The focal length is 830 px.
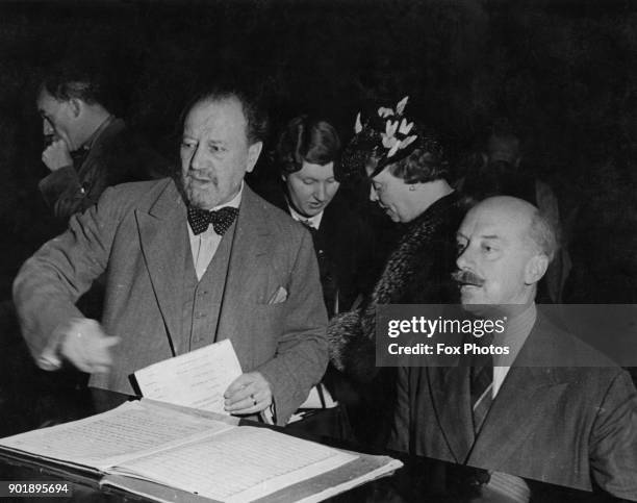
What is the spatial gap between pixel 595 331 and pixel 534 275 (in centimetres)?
19

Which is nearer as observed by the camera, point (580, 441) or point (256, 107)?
point (580, 441)

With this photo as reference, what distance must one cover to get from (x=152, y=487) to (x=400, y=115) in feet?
3.67

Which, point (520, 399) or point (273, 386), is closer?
point (520, 399)

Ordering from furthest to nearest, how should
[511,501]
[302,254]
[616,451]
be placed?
[302,254], [616,451], [511,501]

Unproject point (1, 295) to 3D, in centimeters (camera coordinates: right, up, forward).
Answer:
(-101, -14, 262)

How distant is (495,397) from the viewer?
6.54 ft

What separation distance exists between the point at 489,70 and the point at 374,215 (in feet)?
1.53

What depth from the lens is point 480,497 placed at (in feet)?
5.08

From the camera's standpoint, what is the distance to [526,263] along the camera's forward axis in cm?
196

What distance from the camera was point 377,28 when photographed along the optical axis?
2.15 m

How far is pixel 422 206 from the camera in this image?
2.12 meters

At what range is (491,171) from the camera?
1.99 metres

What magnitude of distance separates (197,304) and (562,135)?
43.6 inches

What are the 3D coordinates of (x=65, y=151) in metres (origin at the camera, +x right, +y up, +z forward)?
(-0.80, 0.31, 2.60)

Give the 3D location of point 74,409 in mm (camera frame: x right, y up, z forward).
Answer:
(-621, -402, 2104)

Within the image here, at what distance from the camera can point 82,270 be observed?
8.12 ft

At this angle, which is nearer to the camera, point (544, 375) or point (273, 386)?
point (544, 375)

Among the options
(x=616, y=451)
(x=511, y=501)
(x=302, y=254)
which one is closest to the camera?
(x=511, y=501)

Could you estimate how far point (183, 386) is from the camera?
232 cm

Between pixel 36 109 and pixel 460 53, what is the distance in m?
1.38

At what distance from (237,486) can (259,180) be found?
1.03m

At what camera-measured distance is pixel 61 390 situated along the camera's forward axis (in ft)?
8.02
